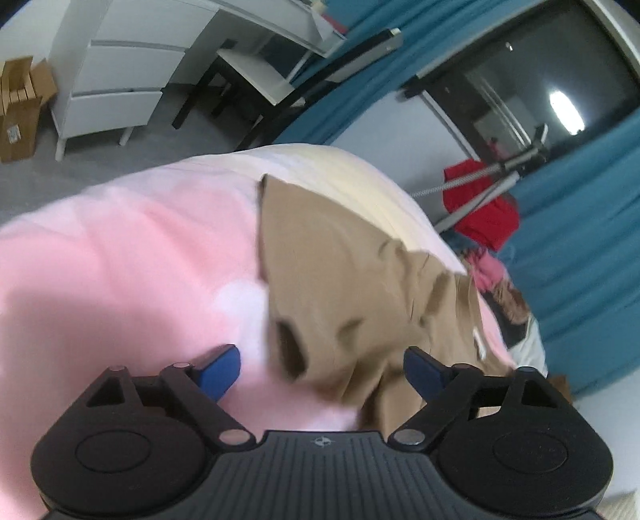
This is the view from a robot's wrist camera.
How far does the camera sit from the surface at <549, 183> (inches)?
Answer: 43.3 in
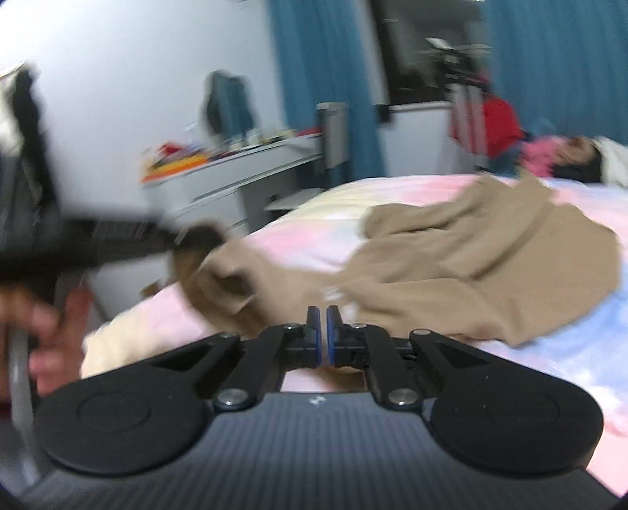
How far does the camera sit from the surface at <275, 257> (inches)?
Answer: 18.7 in
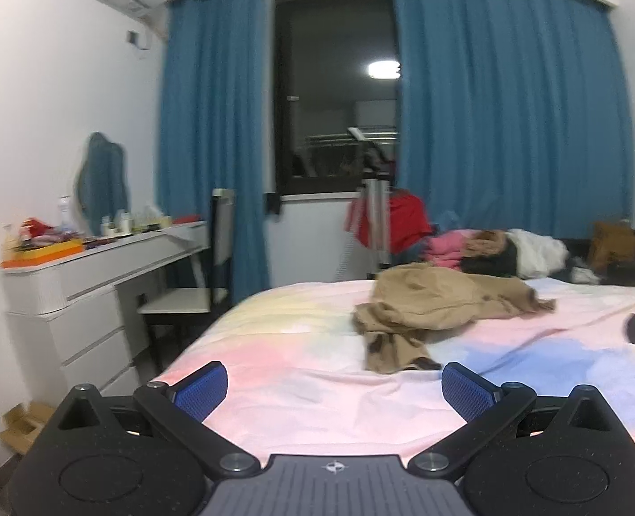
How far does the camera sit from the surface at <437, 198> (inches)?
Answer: 65.8 in
